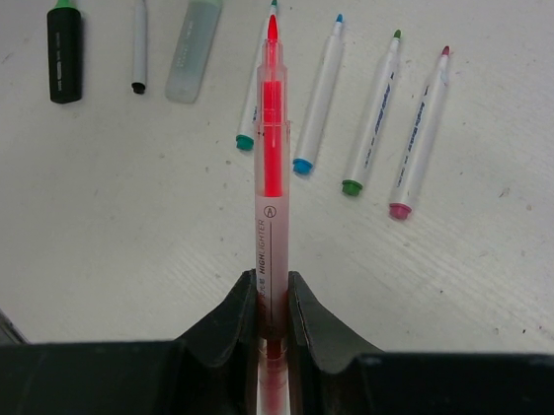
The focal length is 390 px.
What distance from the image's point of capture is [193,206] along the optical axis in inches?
10.35

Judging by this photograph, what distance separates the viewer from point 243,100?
0.889 feet

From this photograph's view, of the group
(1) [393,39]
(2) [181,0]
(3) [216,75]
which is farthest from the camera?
(2) [181,0]

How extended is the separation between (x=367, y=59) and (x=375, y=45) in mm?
11

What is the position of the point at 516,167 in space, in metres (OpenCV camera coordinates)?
(0.139, -0.023, 0.224)

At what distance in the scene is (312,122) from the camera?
0.826ft

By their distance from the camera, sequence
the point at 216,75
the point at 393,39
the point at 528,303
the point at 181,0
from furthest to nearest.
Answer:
the point at 181,0
the point at 216,75
the point at 393,39
the point at 528,303

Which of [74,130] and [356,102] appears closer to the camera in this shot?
[356,102]

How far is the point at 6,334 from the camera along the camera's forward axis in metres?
0.273

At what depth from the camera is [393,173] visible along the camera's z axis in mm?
239

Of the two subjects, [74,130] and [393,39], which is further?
[74,130]

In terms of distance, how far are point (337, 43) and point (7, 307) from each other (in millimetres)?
300

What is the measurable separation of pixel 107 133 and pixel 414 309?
0.804 feet

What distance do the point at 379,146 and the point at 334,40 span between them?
0.078 metres

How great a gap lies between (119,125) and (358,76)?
0.575ft

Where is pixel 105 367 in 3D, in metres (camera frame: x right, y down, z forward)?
(-0.015, 0.014, 0.033)

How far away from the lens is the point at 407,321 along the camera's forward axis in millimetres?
220

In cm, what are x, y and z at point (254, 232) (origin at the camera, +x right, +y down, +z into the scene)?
(-1.5, 1.6, 25.0)

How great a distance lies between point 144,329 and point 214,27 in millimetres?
218

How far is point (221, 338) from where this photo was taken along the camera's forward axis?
8.2cm

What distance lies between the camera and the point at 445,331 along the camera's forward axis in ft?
0.704

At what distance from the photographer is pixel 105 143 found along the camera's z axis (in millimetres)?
289
